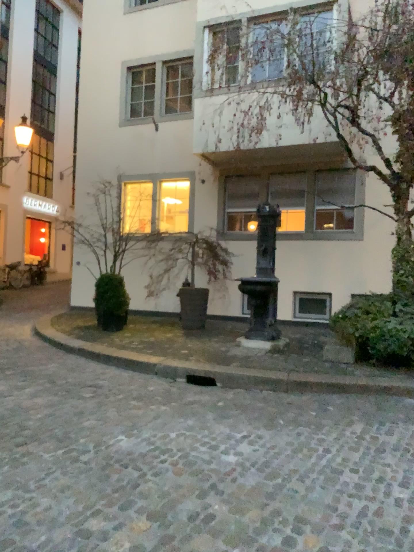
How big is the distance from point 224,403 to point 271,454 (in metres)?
1.27

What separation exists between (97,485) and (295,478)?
1193mm

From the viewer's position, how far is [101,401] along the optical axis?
14.0 ft

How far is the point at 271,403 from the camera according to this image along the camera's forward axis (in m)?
4.49

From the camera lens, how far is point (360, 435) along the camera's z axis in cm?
361

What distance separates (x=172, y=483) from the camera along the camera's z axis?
274 centimetres

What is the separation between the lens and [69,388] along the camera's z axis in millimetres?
4645

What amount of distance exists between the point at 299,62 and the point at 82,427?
3.92 metres

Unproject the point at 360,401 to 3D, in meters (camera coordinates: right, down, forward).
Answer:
(1.55, 1.32, 4.63)

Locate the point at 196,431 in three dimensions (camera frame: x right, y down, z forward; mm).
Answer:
(-77, 1256, 3594)

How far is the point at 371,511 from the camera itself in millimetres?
2490

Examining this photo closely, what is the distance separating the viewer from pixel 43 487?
104 inches

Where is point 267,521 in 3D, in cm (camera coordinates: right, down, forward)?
(31, 129, 236)

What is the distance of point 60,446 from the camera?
10.5 feet

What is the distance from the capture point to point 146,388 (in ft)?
15.9
